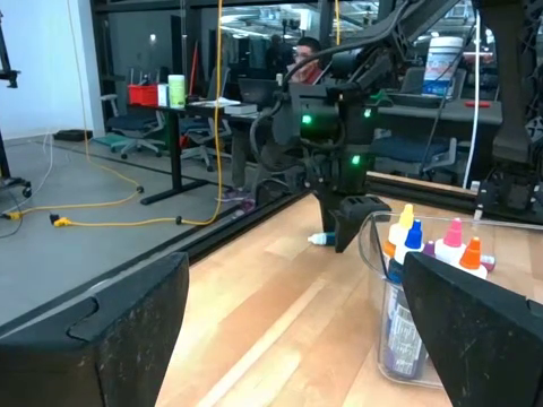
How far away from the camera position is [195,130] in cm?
374.3

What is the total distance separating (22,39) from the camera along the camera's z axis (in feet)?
12.939

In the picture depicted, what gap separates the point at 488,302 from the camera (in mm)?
73

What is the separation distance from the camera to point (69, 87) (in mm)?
4427

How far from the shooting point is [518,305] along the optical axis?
7.2 cm

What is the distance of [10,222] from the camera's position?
2.520 metres

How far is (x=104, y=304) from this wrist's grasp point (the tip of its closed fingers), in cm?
5.7

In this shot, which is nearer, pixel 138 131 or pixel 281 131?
pixel 281 131

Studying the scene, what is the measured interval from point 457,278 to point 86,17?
5.303 m

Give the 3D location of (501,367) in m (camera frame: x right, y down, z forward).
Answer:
(0.043, 0.031, 0.069)

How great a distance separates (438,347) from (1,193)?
371.8 centimetres

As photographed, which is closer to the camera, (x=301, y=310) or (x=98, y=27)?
(x=301, y=310)

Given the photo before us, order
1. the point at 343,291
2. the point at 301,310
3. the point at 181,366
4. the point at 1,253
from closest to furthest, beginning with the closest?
the point at 181,366 → the point at 301,310 → the point at 343,291 → the point at 1,253

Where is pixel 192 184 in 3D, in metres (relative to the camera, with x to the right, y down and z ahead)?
(-0.729, -0.172, 3.388)

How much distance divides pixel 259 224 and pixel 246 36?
332.6 centimetres

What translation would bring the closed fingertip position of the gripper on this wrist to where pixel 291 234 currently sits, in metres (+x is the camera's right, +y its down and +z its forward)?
(0.023, 0.029, 0.473)

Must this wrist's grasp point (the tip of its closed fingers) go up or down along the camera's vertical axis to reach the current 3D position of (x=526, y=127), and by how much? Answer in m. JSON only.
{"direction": "up", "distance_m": 0.139}

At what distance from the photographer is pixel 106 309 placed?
0.068 m

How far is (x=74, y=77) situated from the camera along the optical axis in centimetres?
443.4

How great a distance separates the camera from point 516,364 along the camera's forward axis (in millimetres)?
65

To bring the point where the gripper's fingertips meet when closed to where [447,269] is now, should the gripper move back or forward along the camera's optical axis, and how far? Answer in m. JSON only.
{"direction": "back", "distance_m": 0.017}

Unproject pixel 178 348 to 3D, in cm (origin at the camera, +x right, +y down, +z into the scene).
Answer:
(-8.7, 13.5, 33.7)

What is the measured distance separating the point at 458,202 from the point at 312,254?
0.380 meters

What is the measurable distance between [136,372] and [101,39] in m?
5.311

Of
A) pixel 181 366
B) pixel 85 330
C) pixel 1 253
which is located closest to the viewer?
pixel 85 330

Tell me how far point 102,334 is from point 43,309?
1.970 metres
